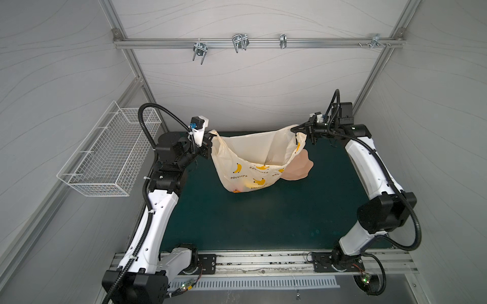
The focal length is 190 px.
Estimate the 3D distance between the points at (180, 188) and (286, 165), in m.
0.42
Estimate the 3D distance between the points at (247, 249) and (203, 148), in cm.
48.4
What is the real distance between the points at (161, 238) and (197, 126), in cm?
30.6
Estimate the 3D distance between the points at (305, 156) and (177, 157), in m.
0.75
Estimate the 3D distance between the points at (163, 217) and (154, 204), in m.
0.04
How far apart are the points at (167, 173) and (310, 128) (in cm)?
50.2
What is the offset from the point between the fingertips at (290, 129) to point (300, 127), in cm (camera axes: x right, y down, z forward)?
3.8, -0.7, -1.6
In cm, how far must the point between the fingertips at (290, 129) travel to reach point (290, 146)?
7.2
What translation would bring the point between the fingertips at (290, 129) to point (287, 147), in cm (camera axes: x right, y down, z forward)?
-0.9, 7.5, 1.5
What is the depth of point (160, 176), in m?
0.50
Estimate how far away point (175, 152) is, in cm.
50.6
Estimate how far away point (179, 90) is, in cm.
103.1
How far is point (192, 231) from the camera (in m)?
0.83
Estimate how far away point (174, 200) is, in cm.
48.7
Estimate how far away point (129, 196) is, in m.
0.60
